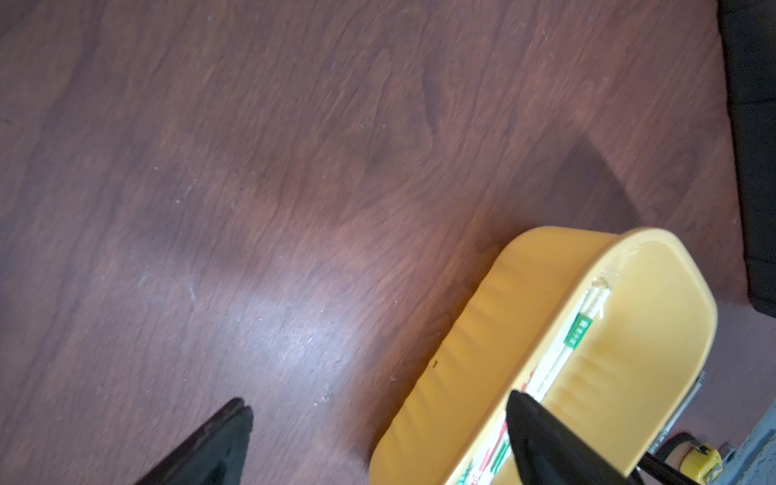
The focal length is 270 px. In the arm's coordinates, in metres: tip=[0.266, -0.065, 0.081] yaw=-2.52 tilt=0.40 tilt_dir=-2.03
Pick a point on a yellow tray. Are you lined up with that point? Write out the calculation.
Yellow tray: pixel (626, 378)
Spot straight below the gripper: (343, 307)
Gap right in the picture ≈ 0.238 m
Gap up in the picture ≈ -0.094 m
Picture right, in the arm's axes = (cos(yaw), sin(yaw)) = (cos(-2.52), sin(-2.52)) = (-0.813, -0.582)
Picture up, in the arm's axes = (-sin(yaw), cos(yaw)) = (0.582, -0.813)
Move = gap right × picture right + gap up × picture up = 0.238 × (-0.813, -0.582) + (-0.094) × (0.582, -0.813) = (-0.248, -0.062) m
Target = tip + move = (0.266, -0.065) + (-0.248, -0.062) = (0.018, -0.127) m
Distance to move = √((-0.248)² + (-0.062)²) = 0.256 m
Lined up (within 0.02 m)? 0.256 ≥ 0.02, so no
